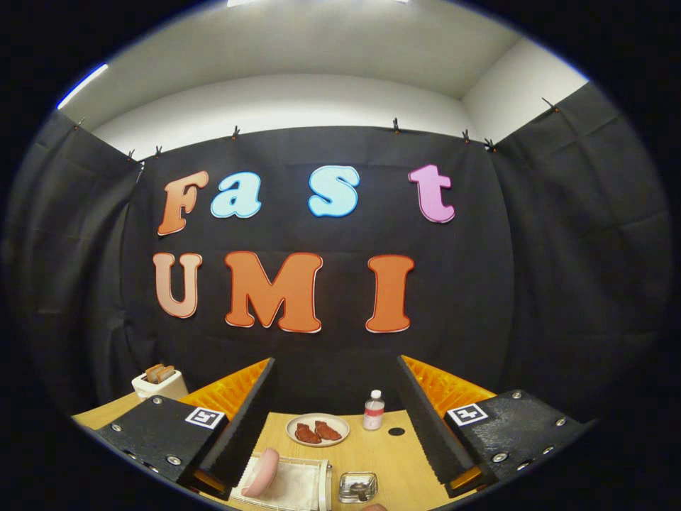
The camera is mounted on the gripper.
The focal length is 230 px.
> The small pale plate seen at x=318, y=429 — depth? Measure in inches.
Somewhere near 19.4 in.
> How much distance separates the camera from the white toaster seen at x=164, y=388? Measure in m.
Maybe 0.408 m.
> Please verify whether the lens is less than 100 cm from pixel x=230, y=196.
Yes
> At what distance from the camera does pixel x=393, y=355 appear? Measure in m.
Maybe 0.678 m.
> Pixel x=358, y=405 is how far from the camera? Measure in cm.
Maybe 64.2 cm.
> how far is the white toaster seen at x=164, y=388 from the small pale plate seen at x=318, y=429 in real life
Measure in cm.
Roughly 48.0 cm in a straight line.
